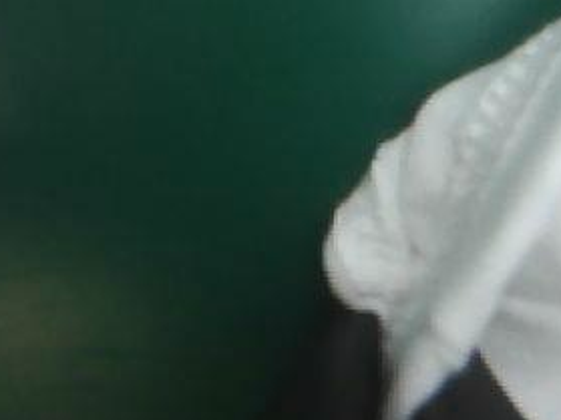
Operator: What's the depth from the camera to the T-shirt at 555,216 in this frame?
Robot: That's 109 millimetres.
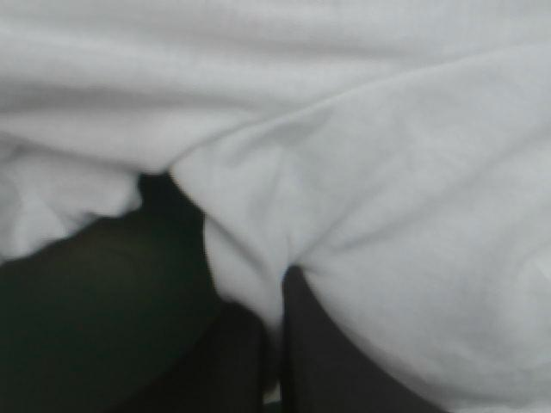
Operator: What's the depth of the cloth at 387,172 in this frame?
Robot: That's 105 millimetres.
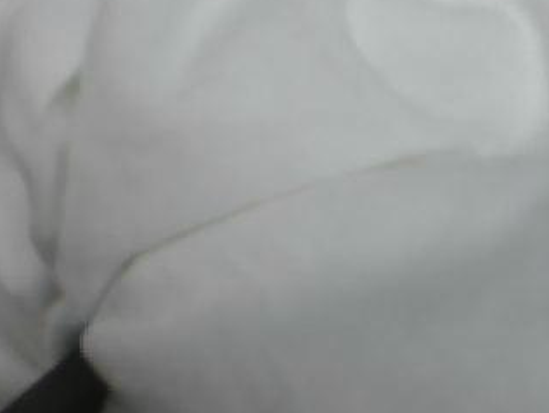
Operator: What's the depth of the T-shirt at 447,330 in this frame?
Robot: That's 86 millimetres.
